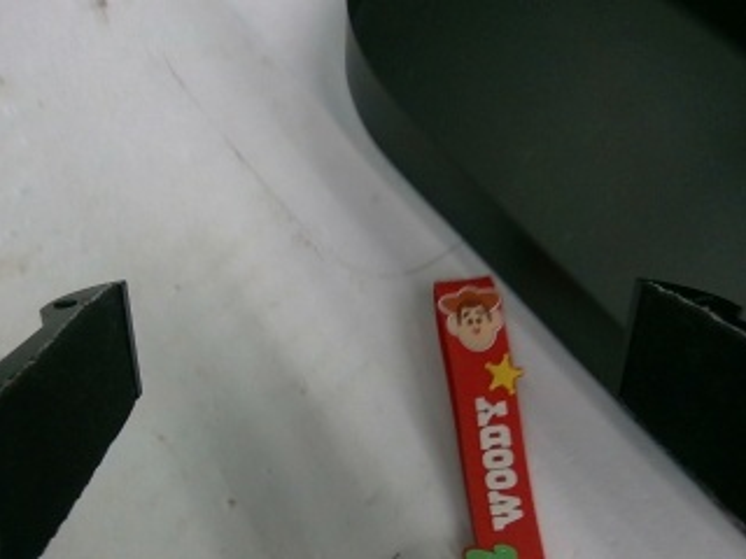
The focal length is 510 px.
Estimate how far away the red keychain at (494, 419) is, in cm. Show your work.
Real size ≈ 1.6 cm
Edge pixels: (458, 424), (519, 417)
Apparent size = √((519 - 458)² + (424 - 417)²) = 61 px
Distance from the camera = focal length × real size / apparent size = 510 × 1.6 / 61 = 13.4 cm
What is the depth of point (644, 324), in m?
0.087
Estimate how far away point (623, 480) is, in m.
0.135
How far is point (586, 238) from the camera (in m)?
0.159
